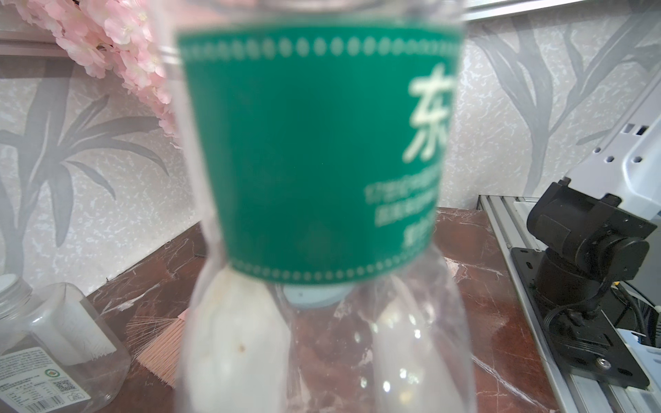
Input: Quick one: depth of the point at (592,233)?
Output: 9.3 inches.
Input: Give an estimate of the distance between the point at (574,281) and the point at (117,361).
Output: 22.3 inches.
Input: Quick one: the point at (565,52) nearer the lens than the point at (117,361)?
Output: No.
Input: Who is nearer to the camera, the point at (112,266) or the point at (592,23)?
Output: The point at (592,23).
